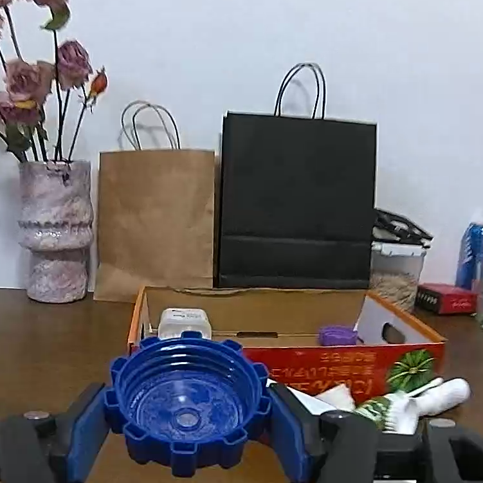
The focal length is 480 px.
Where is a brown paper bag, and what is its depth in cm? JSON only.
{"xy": [154, 211], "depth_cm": 80.8}
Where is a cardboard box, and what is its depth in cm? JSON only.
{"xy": [275, 324], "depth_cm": 67.2}
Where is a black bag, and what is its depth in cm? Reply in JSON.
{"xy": [296, 179], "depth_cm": 74.3}
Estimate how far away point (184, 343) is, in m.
0.16
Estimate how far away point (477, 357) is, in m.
0.59
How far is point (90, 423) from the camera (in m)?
0.12
